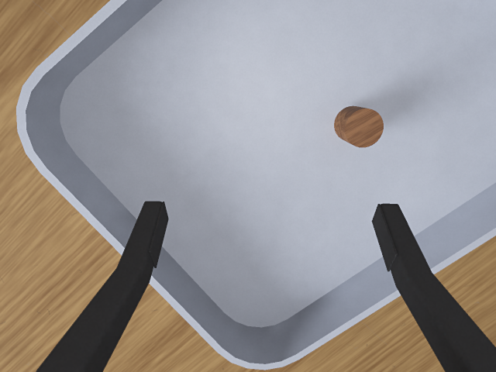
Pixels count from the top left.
The hand is nearer to either the point at [39, 129] or the cylinder, and that one is the cylinder.
The hand is nearer to either the point at [12, 322] or the tray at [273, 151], and that one is the tray.
To bring the tool in line with the point at [446, 156], nudge it right.
